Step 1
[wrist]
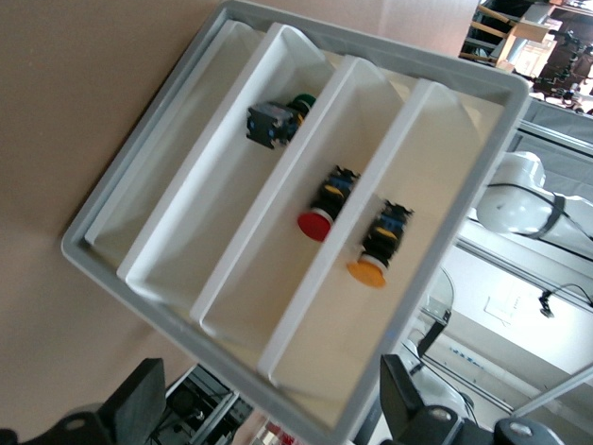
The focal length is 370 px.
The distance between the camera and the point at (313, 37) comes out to 31.8 cm.
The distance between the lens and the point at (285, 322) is 25.2 cm.
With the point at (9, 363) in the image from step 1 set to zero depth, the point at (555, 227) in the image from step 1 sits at 37.6 cm.
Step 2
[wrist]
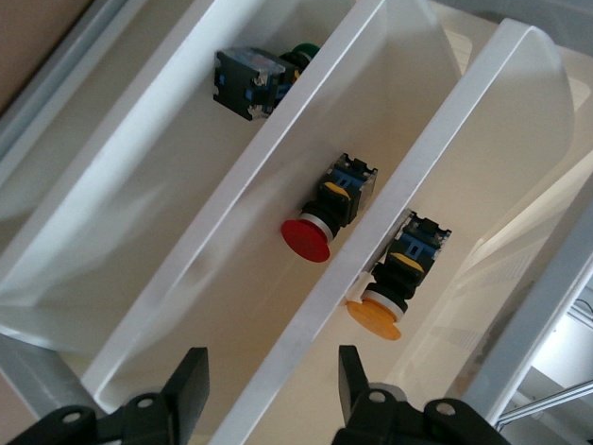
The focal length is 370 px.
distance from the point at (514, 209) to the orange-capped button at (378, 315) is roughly 16.4 cm
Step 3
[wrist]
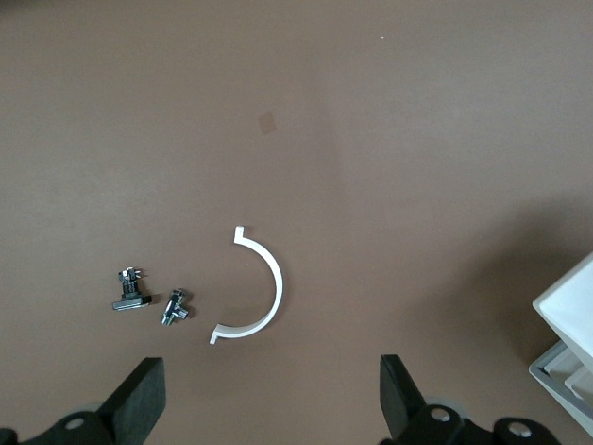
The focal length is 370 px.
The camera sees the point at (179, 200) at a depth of 59.4 cm.
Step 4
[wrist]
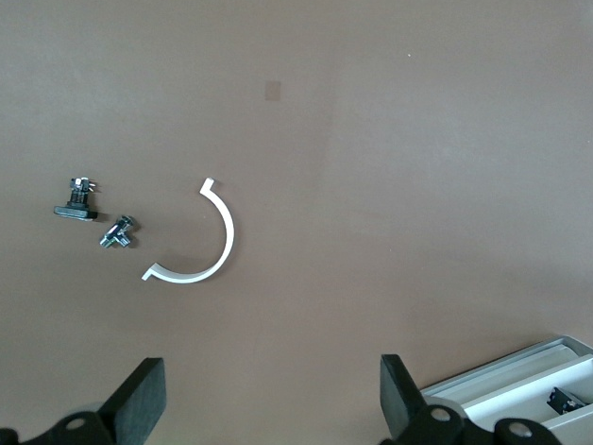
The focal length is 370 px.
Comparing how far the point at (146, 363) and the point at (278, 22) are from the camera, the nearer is the point at (146, 363).
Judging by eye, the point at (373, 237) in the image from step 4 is 60.3 cm from the camera.
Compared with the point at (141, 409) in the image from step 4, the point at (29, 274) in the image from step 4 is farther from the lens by 47.3 cm.
